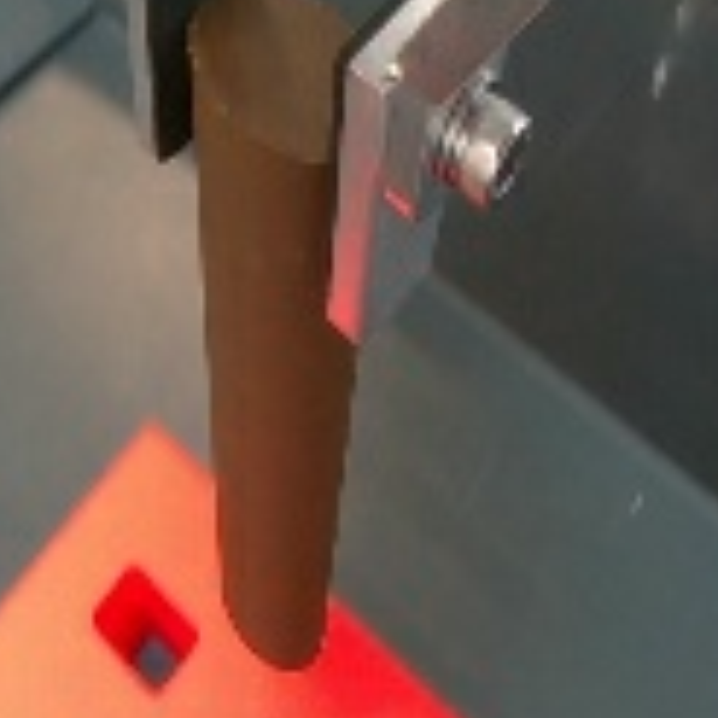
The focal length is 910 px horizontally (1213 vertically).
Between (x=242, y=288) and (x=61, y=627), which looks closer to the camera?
(x=242, y=288)

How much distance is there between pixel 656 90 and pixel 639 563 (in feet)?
0.488

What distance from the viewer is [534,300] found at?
0.425m

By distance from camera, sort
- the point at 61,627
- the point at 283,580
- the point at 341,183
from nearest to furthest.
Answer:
the point at 341,183 → the point at 283,580 → the point at 61,627

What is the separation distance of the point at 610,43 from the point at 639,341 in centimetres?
10.1

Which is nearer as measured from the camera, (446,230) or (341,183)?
(341,183)

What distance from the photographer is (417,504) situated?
405 mm

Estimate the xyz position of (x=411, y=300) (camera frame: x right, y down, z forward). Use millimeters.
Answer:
(24, -21, 457)

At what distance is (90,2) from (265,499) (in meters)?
0.423

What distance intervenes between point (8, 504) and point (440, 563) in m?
0.192

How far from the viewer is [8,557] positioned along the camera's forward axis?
0.382 meters

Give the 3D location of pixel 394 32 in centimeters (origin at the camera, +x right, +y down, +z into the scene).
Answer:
(0.4, -3.1, 11.7)

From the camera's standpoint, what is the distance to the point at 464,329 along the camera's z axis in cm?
45.0

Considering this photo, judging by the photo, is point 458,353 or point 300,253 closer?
point 300,253

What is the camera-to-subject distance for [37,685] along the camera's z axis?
1.010 feet

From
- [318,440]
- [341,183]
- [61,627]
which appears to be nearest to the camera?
[341,183]

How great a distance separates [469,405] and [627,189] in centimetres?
10.6

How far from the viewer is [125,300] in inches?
17.66

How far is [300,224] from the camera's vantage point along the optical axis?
141 mm

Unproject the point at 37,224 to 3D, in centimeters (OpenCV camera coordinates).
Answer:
(-17.1, -5.4, 46.9)

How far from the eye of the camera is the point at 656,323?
386 mm

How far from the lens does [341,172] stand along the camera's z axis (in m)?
0.126

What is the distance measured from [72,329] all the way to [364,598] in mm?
176
